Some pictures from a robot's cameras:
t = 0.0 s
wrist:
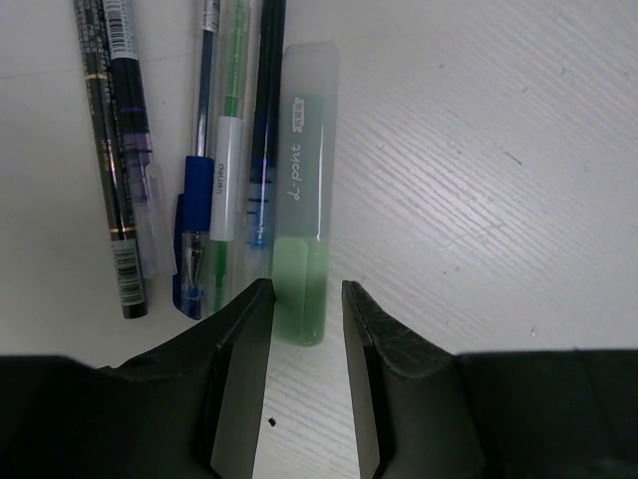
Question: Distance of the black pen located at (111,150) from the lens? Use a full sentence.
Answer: Measured from the camera, the black pen located at (111,150) is 14.9 centimeters away.

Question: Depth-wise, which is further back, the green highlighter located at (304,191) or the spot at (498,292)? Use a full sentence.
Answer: In this photo, of the green highlighter located at (304,191) and the spot at (498,292), the more distant one is the spot at (498,292).

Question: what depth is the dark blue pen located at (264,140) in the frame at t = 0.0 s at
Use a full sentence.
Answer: The dark blue pen located at (264,140) in the frame at t = 0.0 s appears at a camera distance of 15.7 centimeters.

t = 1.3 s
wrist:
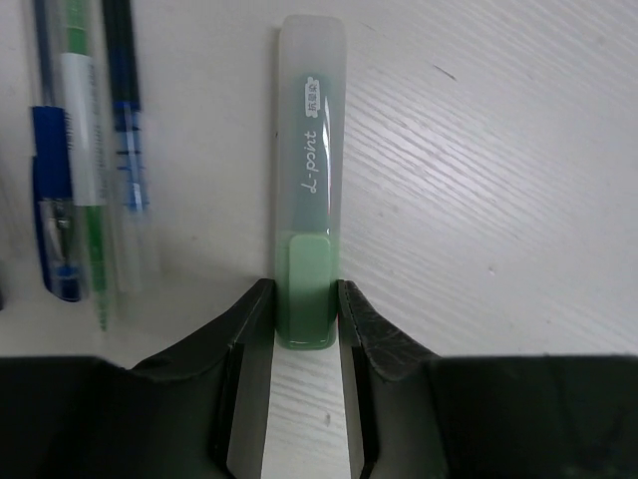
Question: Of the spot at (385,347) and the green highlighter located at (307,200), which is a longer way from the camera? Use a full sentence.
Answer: Of the spot at (385,347) and the green highlighter located at (307,200), the camera is farther from the green highlighter located at (307,200).

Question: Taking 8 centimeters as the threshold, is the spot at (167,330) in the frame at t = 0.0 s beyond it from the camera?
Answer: Yes

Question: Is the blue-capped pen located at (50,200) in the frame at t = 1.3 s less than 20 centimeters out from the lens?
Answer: Yes

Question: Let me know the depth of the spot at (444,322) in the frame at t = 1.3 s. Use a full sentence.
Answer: Measured from the camera, the spot at (444,322) in the frame at t = 1.3 s is 16.6 centimeters away.

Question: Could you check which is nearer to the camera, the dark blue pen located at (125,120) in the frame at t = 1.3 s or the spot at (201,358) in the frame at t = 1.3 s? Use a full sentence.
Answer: Out of the dark blue pen located at (125,120) in the frame at t = 1.3 s and the spot at (201,358) in the frame at t = 1.3 s, closest to the camera is the spot at (201,358) in the frame at t = 1.3 s.

